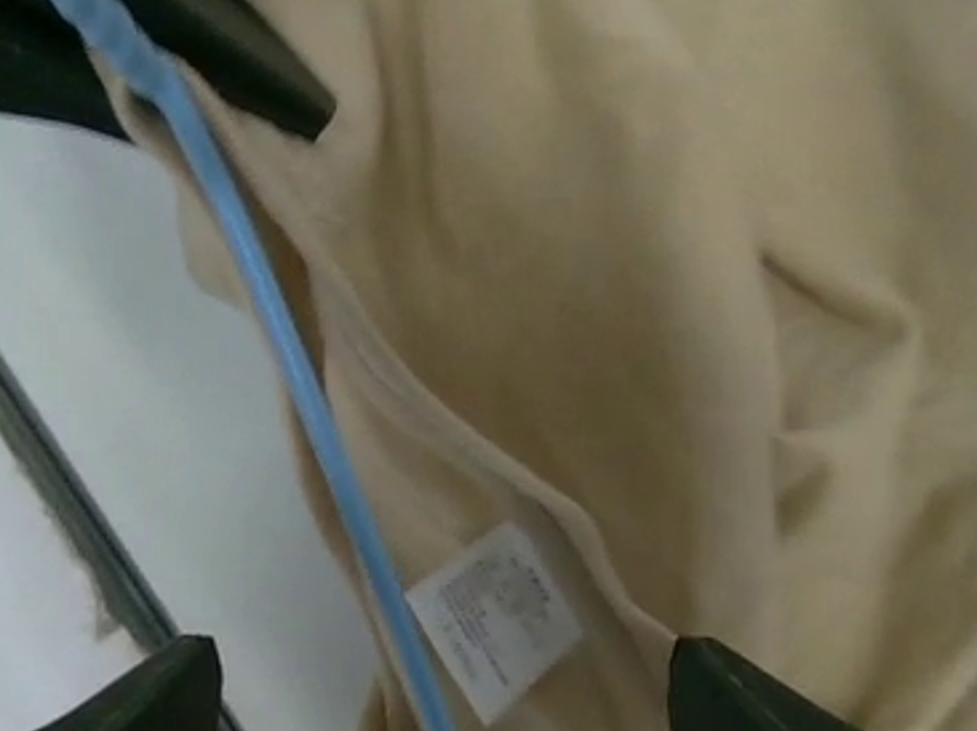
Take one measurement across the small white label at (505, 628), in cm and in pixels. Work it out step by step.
Actual span ≈ 3.0 cm
Edge pixels: (459, 559), (538, 677)
Span in pixels = √((538 − 459)² + (677 − 559)²) = 142 px
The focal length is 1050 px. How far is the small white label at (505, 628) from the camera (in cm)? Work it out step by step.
Depth = focal length × actual span ÷ span in pixels = 1050 × 3.0 ÷ 142 = 22.2 cm
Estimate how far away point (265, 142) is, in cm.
15.7
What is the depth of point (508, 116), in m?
0.24
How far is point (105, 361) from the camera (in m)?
0.32
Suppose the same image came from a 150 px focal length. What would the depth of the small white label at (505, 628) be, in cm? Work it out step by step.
Depth = focal length × actual span ÷ span in pixels = 150 × 3.0 ÷ 142 = 3.2 cm
